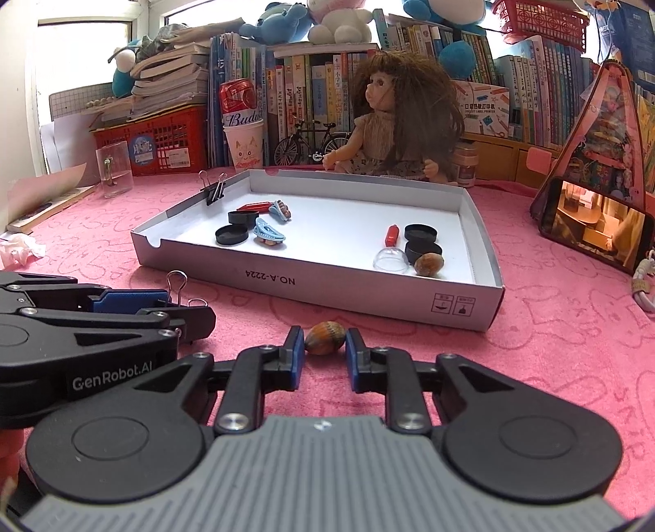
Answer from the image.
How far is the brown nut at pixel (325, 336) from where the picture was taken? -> 155 mm.
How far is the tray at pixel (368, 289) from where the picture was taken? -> 188 mm.
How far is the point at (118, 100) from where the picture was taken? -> 525 mm.
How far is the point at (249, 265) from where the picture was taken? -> 208 mm.
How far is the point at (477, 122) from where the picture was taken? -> 463 mm.
